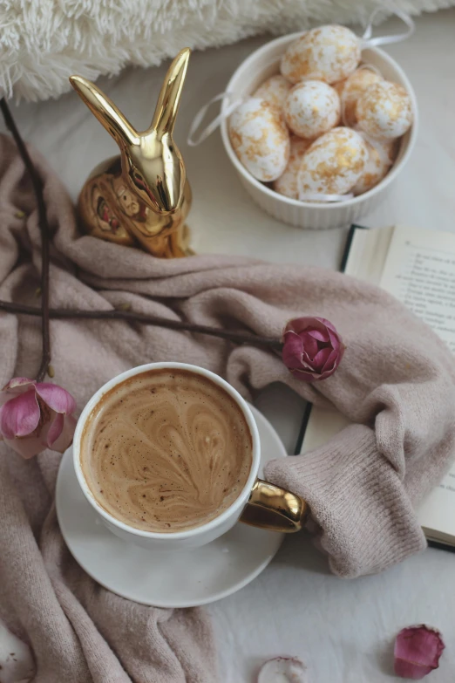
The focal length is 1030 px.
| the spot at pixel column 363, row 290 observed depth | 64 cm |
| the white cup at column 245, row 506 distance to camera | 56 cm |
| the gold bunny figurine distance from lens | 55 cm |
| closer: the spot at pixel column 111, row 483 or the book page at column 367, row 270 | the spot at pixel column 111, row 483 |
